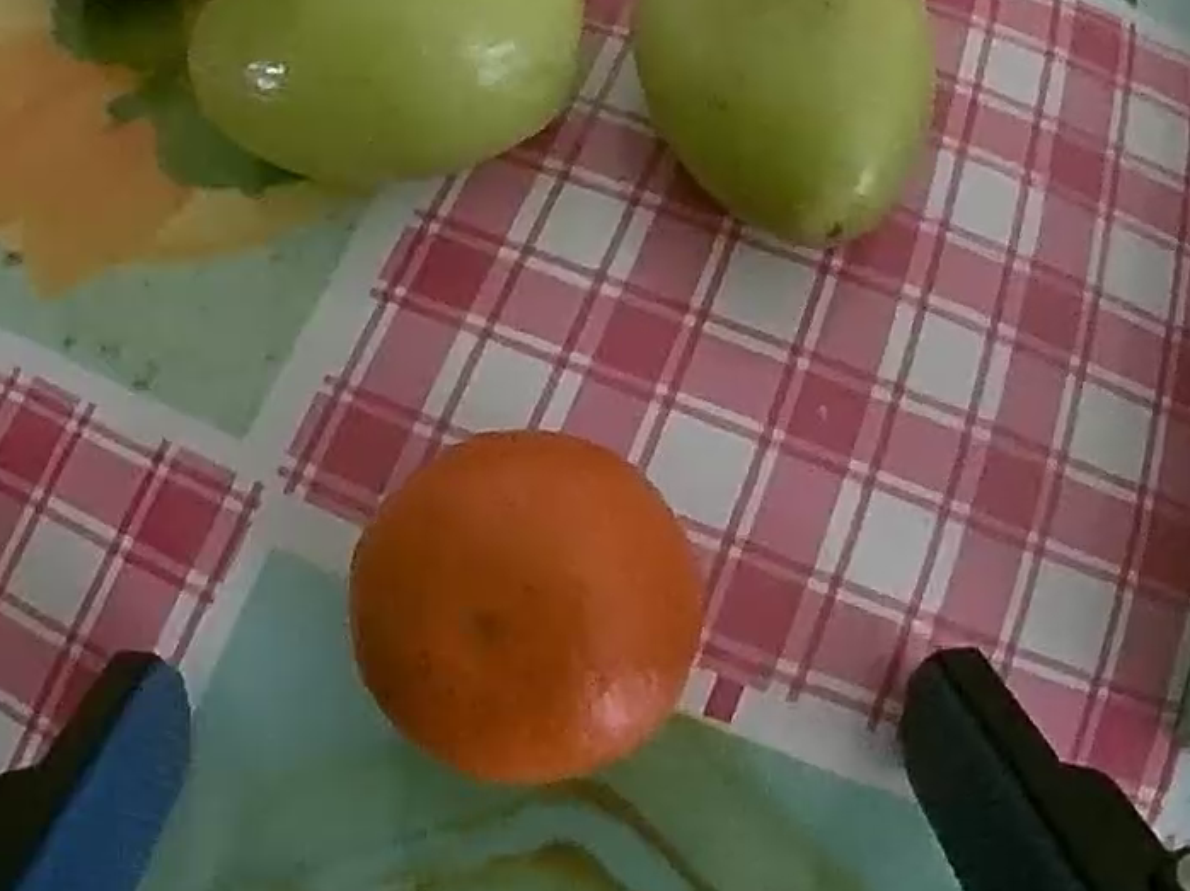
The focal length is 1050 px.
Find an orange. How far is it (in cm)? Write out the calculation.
Location: (522, 605)
Edge pixels: (401, 733), (651, 484)
Span in the image = sqrt((651 - 401)^2 + (733 - 484)^2) = 353 px
Actual span: about 3.4 cm
Depth = focal length * actual span / span in the image = 1050 * 3.4 / 353 = 10.1 cm
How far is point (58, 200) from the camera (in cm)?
14.4
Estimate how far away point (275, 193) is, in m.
0.142
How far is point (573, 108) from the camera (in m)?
0.146
